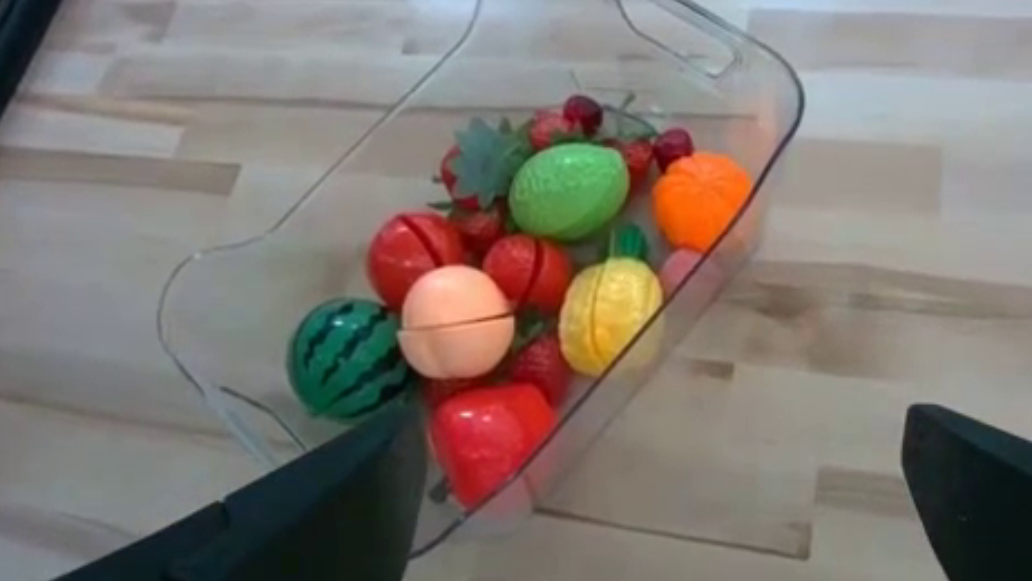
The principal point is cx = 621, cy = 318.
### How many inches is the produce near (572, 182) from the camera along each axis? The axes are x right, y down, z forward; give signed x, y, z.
[-0.9, -2.5, 13.9]

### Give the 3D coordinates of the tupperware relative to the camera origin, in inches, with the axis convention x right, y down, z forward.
[-1.0, -6.9, 17.7]

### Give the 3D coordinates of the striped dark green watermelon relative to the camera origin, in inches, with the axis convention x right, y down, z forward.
[-4.9, 1.1, 13.1]

